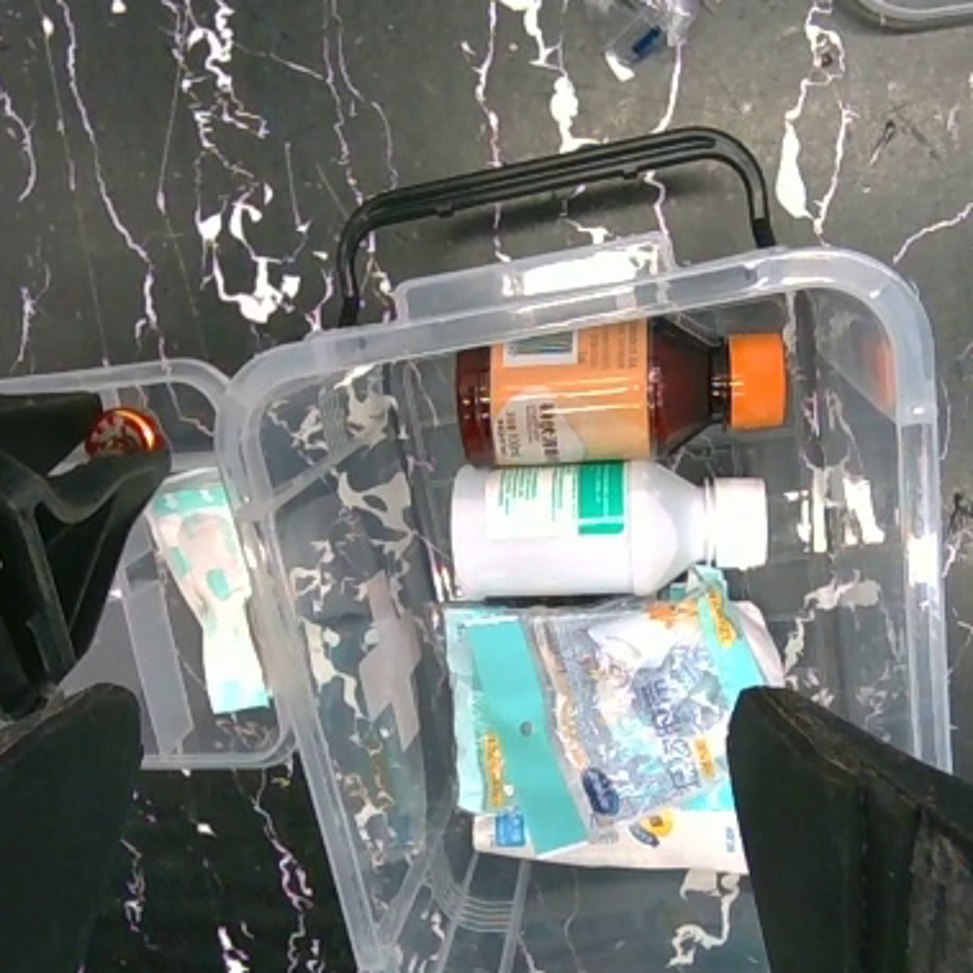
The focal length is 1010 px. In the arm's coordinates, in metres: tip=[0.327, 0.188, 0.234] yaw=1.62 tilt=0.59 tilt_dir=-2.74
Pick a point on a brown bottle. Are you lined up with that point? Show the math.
Brown bottle: at (614, 388)
Where the gripper would land: (578, 462)
Offset right in the image ≈ 0.010 m
Offset up in the image ≈ 0.024 m
Image right, in the arm's axes = (cos(yaw), sin(yaw)) = (cos(1.62), sin(1.62)) = (-0.049, 0.999)
Image up, in the arm's axes = (-sin(yaw), cos(yaw)) = (-0.999, -0.049)
Move = offset right × image right + offset up × image up = 0.010 × (-0.049, 0.999) + 0.024 × (-0.999, -0.049) = (-0.024, 0.009) m
New position = tip + move = (0.327, 0.188) + (-0.024, 0.009) = (0.303, 0.197) m
Distance to move = √((-0.024)² + 0.009²) = 0.026 m
Lined up (within 0.02 m)? 0.026 ≥ 0.02, so no
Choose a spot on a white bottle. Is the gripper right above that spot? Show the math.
White bottle: at (614, 527)
Where the gripper would land: (578, 462)
Offset right in the image ≈ 0.013 m
Offset up in the image ≈ -0.019 m
Image right, in the arm's axes = (cos(yaw), sin(yaw)) = (cos(1.62), sin(1.62)) = (-0.049, 0.999)
Image up, in the arm's axes = (-sin(yaw), cos(yaw)) = (-0.999, -0.049)
Move = offset right × image right + offset up × image up = 0.013 × (-0.049, 0.999) + (-0.019) × (-0.999, -0.049) = (0.018, 0.014) m
New position = tip + move = (0.327, 0.188) + (0.018, 0.014) = (0.345, 0.202) m
Distance to move = √(0.018² + 0.014²) = 0.023 m
Lined up (within 0.02 m)? 0.023 ≥ 0.02, so no
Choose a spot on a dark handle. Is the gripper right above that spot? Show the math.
Dark handle: at (625, 157)
Where the gripper would land: (578, 462)
Offset right in the image ≈ 0.013 m
Offset up in the image ≈ 0.084 m
Image right, in the arm's axes = (cos(yaw), sin(yaw)) = (cos(1.62), sin(1.62)) = (-0.049, 0.999)
Image up, in the arm's axes = (-sin(yaw), cos(yaw)) = (-0.999, -0.049)
Move = offset right × image right + offset up × image up = 0.013 × (-0.049, 0.999) + 0.084 × (-0.999, -0.049) = (-0.085, 0.009) m
New position = tip + move = (0.327, 0.188) + (-0.085, 0.009) = (0.242, 0.197) m
Distance to move = √((-0.085)² + 0.009²) = 0.085 m
Lined up (within 0.02 m)? 0.085 ≥ 0.02, so no
